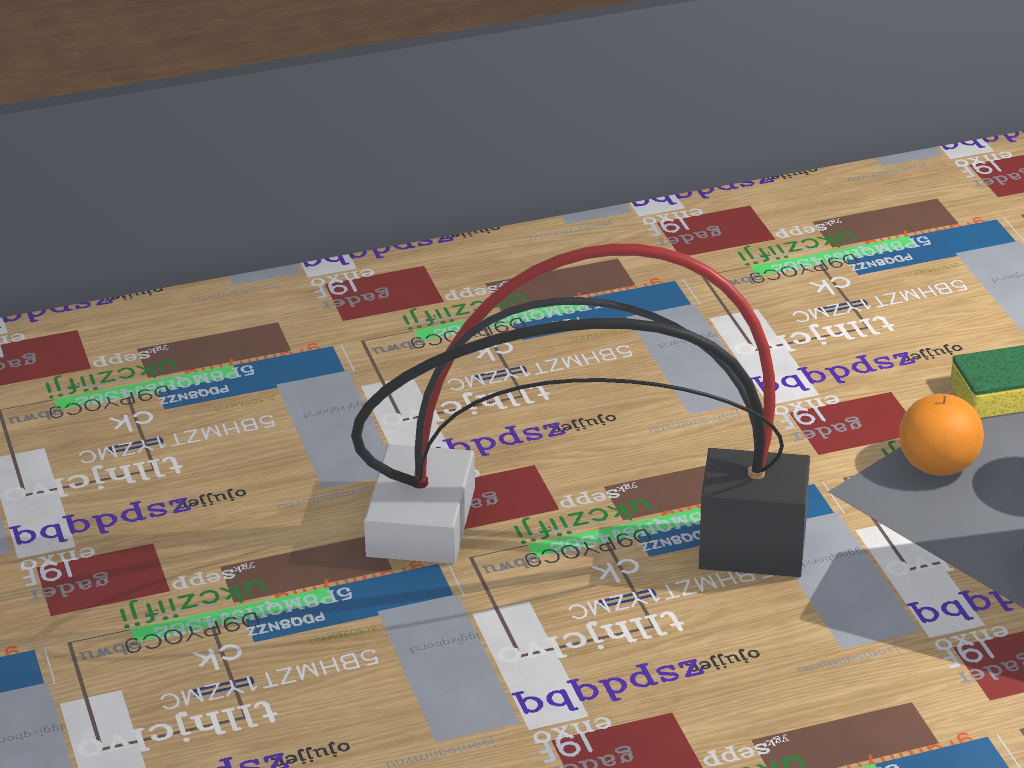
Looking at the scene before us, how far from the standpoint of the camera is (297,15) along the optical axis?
15.895ft

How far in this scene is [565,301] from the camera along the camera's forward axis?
2.52m

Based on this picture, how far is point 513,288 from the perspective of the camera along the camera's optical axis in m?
2.52

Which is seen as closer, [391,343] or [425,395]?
[425,395]

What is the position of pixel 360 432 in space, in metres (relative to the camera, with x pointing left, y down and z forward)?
(0.137, 0.044, 2.536)

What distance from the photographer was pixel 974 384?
279.0cm

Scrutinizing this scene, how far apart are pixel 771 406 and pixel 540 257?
559mm

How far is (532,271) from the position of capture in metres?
2.51

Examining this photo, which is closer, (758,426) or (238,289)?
(758,426)

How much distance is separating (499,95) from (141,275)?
1.413 ft

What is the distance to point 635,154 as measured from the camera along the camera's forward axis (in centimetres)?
311.6

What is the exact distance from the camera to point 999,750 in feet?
7.91

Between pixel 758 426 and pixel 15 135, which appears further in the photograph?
pixel 15 135

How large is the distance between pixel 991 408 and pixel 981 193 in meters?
0.43

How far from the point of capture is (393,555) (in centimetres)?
262.8

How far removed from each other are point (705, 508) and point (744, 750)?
0.844 feet

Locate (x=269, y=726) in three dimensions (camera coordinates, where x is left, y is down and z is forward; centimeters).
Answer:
(21.2, 29.9, 244.6)

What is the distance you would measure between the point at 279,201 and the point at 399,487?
1.590 ft

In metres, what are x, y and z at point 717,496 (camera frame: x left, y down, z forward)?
(-0.188, 0.103, 2.563)

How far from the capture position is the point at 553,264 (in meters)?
2.51

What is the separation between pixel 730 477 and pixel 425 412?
0.944 ft
